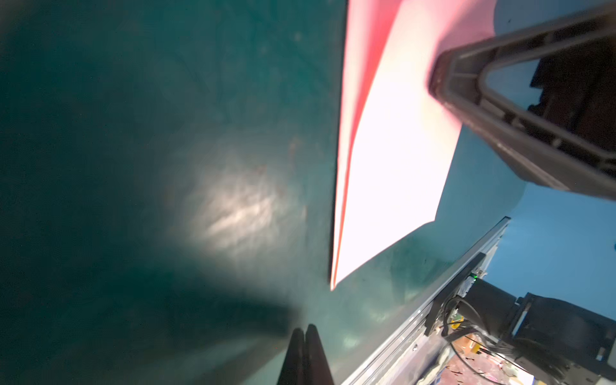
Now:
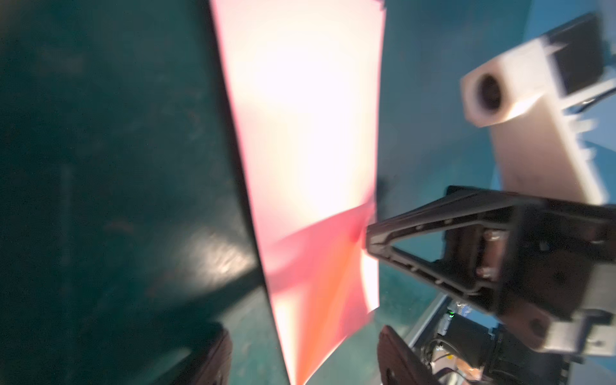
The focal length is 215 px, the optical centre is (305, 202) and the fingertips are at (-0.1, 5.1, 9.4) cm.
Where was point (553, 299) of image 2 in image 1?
out of view
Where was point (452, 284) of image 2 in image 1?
[580, 144]
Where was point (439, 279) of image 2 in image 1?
[558, 136]
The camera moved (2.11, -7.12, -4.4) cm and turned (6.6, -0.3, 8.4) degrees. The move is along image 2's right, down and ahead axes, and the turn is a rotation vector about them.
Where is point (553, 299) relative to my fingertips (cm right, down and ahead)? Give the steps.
In image 1: out of view, so can't triangulate
Depth ≈ 10.6 cm
Right of the camera ≈ 12.3 cm
Down from the camera ≈ 4.4 cm
Offset = (right, down, depth) - fingertips = (12.3, 4.4, 10.6) - (-0.1, 5.1, 9.4) = (12.4, -0.7, 1.2) cm
If I closed now, would that point be between the fingertips? no
